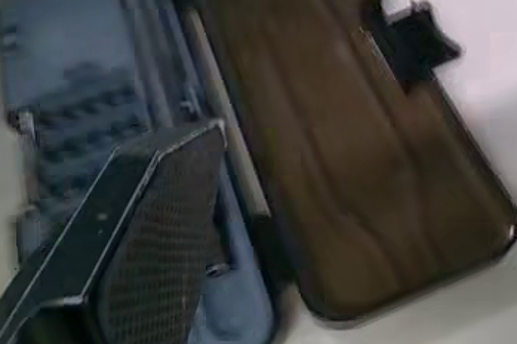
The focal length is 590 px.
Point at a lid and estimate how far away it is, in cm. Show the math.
Position in the image: (334, 104)
Endpoints: (244, 136), (459, 53)
Size in the image = √((459 - 244)² + (136 - 53)²) = 230 px
Real size ≈ 9.5 cm
Distance from the camera = focal length × real size / size in the image = 590 × 9.5 / 230 = 24.4 cm
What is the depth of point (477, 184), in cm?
21.0
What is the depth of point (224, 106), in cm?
24.0
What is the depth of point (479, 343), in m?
0.18
